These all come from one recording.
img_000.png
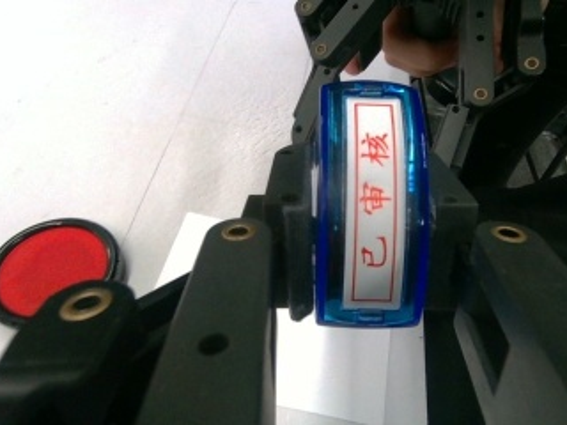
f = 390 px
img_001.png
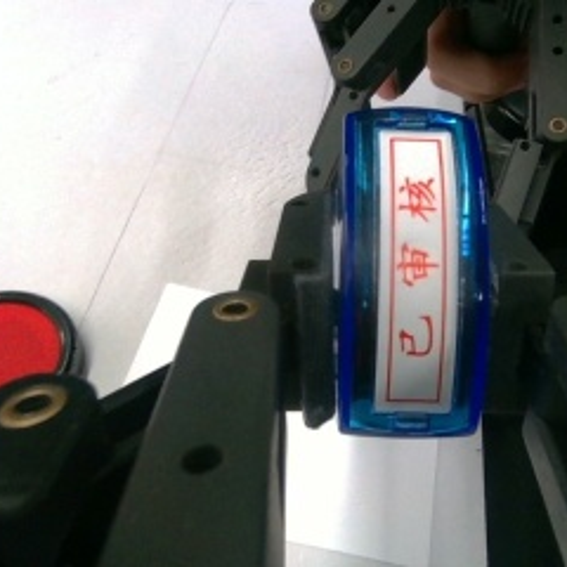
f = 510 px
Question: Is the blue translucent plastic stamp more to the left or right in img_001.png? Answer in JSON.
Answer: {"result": "right"}

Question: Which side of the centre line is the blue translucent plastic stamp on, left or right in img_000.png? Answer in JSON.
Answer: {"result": "right"}

